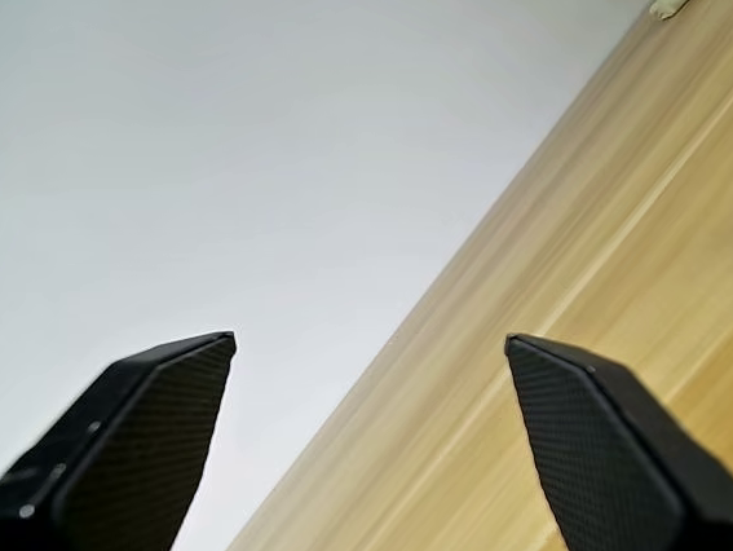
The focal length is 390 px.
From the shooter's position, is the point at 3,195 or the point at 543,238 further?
the point at 3,195

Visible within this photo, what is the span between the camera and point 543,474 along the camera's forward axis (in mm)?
81

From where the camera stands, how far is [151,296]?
0.584 meters

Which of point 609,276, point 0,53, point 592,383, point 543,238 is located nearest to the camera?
point 592,383

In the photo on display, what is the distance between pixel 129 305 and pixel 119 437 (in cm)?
61.7

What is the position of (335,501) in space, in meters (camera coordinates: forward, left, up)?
(0.418, 0.034, -0.249)

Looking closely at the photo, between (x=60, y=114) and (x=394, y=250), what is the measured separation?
0.509 metres

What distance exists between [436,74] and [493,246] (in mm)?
272

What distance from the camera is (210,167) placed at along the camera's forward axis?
1.887 ft

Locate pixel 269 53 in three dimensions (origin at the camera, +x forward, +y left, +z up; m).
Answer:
(0.568, 0.136, 0.310)

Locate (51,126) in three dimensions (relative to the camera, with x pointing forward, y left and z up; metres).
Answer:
(0.551, 0.440, 0.208)

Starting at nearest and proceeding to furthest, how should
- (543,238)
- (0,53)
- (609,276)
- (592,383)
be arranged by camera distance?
(592,383)
(609,276)
(543,238)
(0,53)

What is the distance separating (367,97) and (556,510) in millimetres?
594

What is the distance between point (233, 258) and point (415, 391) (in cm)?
33.8

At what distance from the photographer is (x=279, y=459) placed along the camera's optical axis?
24.18 inches

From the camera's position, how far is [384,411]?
1.523 ft

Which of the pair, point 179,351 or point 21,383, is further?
point 21,383

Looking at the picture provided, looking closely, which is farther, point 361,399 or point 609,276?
point 361,399

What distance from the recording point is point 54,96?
0.549 m

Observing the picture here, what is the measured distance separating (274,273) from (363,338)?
0.171 meters

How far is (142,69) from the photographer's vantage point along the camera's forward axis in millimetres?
557

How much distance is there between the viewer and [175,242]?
58.0 cm

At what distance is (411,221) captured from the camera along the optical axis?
605 millimetres
